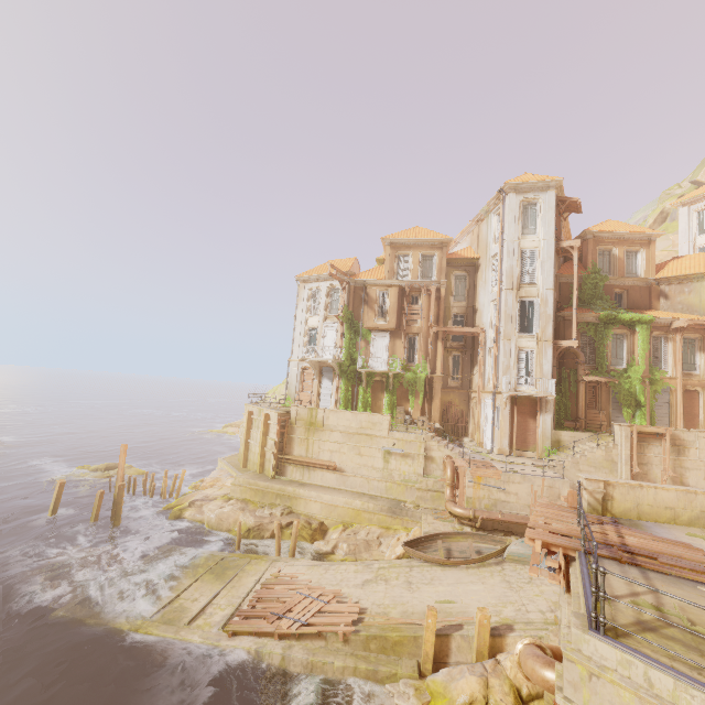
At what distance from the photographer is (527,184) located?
27.0m

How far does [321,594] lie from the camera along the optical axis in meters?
15.9

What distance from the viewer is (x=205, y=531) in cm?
2417

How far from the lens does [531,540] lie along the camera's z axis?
29.6ft

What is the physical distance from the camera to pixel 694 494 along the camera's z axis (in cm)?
1112

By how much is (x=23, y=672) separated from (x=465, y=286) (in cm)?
3529

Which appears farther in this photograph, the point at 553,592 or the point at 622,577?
the point at 553,592

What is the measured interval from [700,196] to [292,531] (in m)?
48.9

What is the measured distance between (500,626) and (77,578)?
64.9 ft

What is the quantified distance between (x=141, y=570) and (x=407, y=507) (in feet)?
50.7

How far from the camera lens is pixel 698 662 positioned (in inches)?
197

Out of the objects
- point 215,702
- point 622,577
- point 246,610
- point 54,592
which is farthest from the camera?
point 54,592

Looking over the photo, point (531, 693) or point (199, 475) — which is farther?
point (199, 475)

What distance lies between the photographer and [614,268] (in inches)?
1193

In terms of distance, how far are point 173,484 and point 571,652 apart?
31418 mm

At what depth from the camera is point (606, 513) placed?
11469mm

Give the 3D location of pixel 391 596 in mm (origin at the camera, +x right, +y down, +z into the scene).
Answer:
(1728, 10783, 15578)

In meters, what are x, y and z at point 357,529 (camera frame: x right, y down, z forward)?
(0.32, 11.28, 22.48)

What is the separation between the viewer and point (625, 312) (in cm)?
2758

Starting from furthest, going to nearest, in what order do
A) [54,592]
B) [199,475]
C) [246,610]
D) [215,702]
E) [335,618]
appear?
[199,475], [54,592], [246,610], [335,618], [215,702]

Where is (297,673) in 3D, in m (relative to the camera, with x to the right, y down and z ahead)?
(-1.97, 11.61, 12.75)

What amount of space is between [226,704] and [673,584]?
1385 centimetres

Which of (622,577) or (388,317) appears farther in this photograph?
(388,317)
